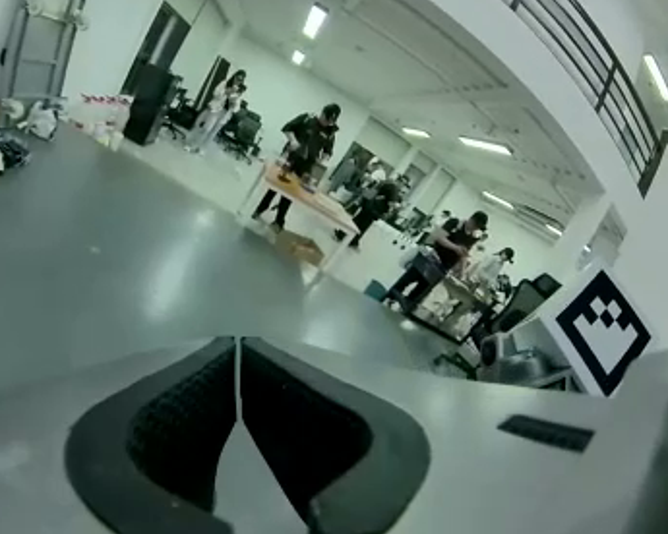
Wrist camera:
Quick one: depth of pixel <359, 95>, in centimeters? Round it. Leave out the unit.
496

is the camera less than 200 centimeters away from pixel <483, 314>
No

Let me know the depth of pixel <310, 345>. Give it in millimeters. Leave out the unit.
1596

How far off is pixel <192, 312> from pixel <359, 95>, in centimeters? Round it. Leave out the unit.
515

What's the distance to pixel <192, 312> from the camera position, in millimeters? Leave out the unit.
1213

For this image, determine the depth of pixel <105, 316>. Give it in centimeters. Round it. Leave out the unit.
87

